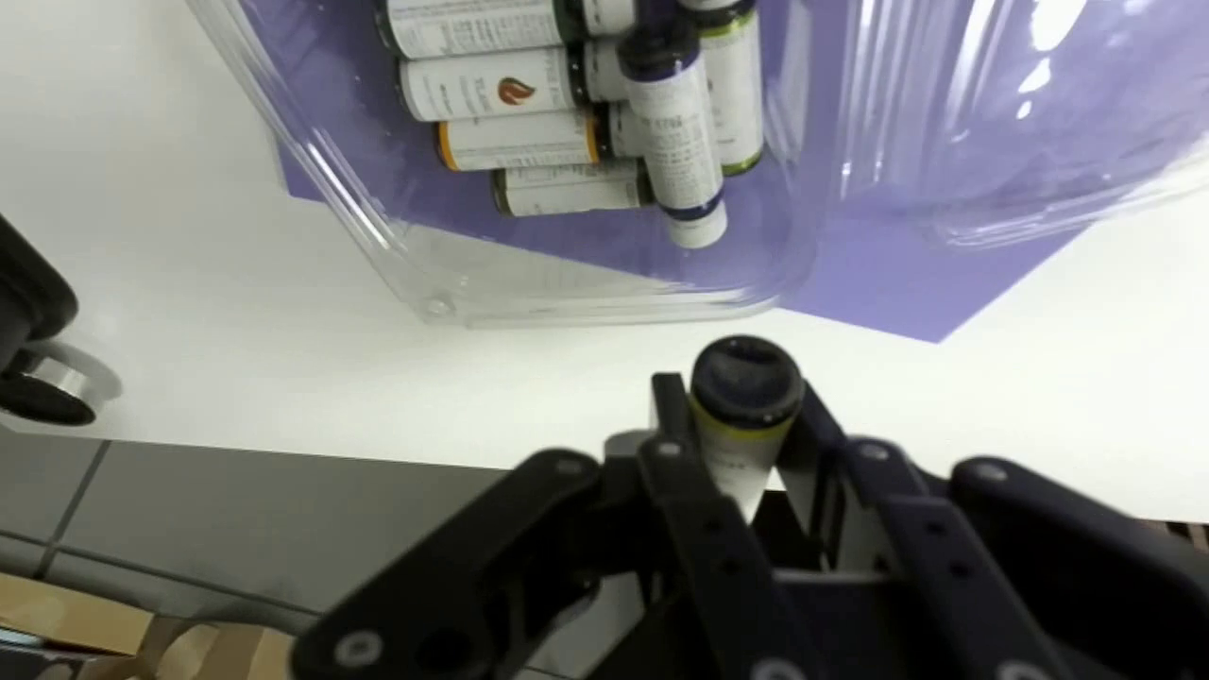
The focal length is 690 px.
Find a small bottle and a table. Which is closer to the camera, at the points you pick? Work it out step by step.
Small bottle: pixel (743, 449), depth ≈ 14.5 cm
Table: pixel (284, 359), depth ≈ 45.4 cm
Compare the depths: 14.5 < 45.4
Answer: small bottle
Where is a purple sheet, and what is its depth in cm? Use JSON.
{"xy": [906, 297], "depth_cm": 33.3}
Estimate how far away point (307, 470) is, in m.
1.141
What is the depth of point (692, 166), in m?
0.221
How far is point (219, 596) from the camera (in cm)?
103.4
